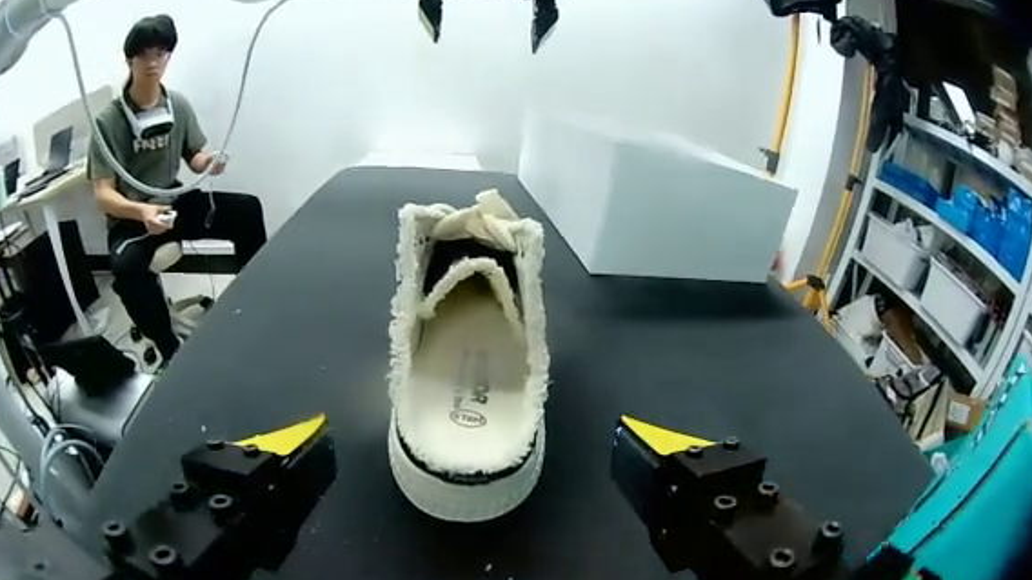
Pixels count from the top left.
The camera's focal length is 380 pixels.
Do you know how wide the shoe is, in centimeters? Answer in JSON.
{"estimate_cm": 7.8}

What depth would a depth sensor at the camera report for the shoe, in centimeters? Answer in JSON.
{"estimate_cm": 19.6}

